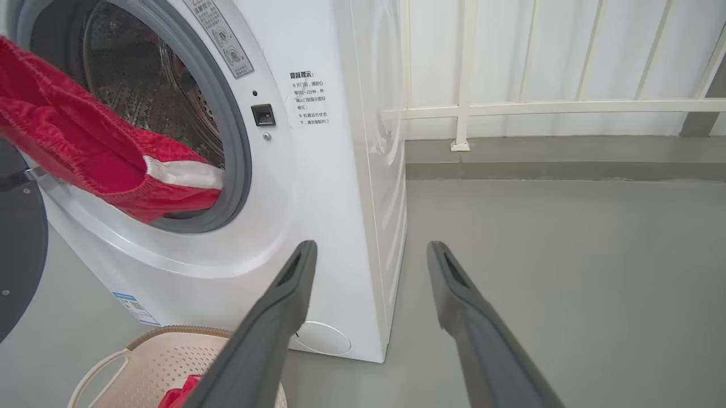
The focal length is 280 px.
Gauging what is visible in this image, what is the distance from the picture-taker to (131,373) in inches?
18.25

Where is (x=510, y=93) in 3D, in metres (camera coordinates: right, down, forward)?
(0.574, -0.508, 1.047)

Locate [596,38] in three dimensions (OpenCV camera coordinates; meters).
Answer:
(0.739, -0.588, 0.825)

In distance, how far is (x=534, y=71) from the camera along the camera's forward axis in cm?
98.0

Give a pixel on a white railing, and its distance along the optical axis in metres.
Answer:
(465, 107), 1.065 metres

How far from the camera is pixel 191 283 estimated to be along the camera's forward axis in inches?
19.05

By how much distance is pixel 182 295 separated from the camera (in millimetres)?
517

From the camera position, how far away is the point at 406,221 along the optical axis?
895mm

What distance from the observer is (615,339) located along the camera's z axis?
50.8 cm

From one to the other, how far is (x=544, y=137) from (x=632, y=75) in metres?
0.327

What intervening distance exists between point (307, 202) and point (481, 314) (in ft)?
0.890

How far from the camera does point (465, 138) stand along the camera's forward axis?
1.115m

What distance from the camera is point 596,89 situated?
946 millimetres

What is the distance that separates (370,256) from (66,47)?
1.621ft

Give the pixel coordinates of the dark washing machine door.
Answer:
(17, 254)

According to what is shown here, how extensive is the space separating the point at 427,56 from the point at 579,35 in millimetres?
502

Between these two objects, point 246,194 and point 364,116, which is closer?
point 364,116

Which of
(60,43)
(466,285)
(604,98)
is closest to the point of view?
(466,285)

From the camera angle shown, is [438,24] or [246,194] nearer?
[246,194]
